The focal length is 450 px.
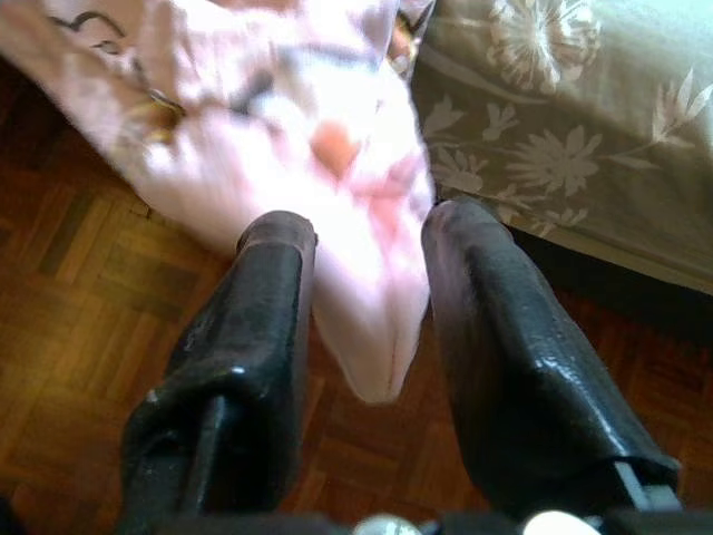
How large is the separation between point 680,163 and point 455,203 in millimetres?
395

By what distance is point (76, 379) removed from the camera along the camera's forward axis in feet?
2.06

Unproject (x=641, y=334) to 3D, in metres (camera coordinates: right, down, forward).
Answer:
(0.555, 0.140, 0.859)

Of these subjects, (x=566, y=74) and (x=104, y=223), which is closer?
(x=566, y=74)

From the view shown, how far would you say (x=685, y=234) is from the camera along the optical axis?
1.483 ft

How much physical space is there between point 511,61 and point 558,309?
347 millimetres

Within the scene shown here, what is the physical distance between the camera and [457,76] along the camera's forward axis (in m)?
0.36

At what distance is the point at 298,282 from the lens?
0.07 m

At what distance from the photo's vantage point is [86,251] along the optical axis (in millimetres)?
654

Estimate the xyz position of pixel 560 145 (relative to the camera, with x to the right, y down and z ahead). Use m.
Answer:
(0.186, -0.106, 0.400)

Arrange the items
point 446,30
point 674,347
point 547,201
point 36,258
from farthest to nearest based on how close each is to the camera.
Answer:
point 674,347, point 36,258, point 547,201, point 446,30

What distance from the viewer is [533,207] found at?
0.50 m

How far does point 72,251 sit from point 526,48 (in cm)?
64.4

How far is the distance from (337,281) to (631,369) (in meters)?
0.93

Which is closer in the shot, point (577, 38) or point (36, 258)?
point (577, 38)

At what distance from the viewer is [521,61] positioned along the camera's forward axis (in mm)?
353

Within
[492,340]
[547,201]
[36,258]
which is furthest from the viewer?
[36,258]

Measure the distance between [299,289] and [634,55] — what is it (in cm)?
41.8

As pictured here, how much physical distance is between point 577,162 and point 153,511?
441 millimetres

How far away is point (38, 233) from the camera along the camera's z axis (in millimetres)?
644

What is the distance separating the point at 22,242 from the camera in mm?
638

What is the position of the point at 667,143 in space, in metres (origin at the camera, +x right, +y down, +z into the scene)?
(0.267, -0.102, 0.378)
